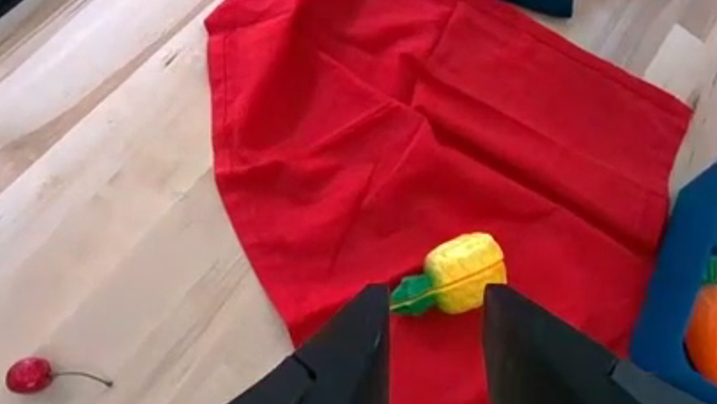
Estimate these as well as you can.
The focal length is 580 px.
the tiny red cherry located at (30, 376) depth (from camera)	34 cm
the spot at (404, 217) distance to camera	41 cm
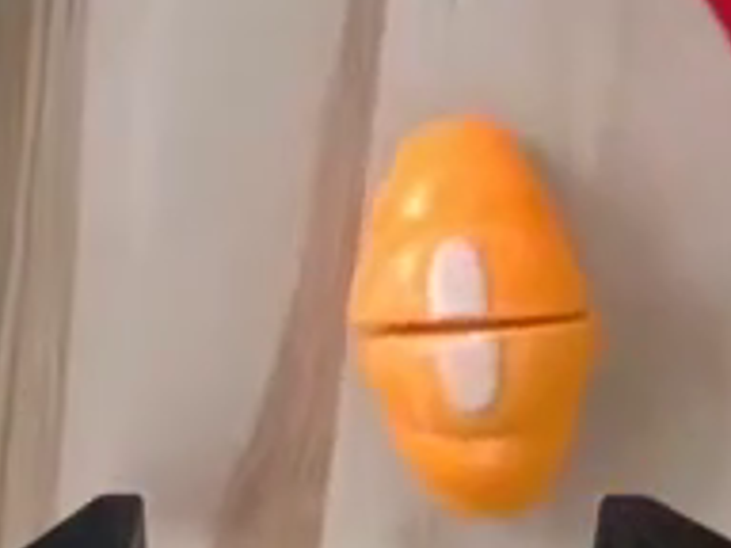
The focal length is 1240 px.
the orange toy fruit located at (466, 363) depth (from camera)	21 cm
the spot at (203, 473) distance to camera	25 cm
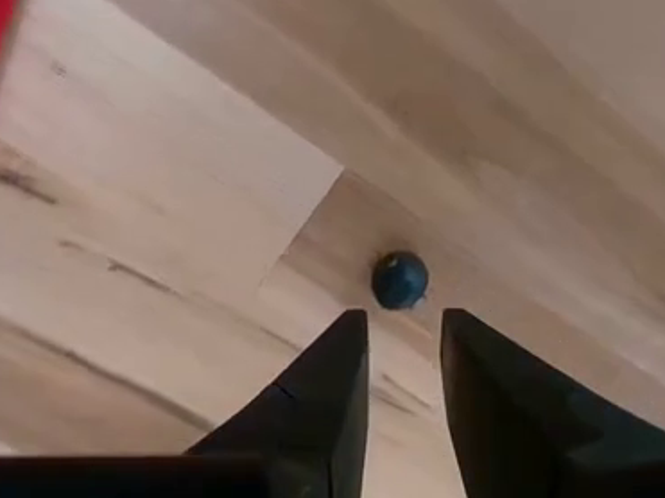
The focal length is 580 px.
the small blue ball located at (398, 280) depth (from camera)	15 cm
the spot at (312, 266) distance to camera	16 cm
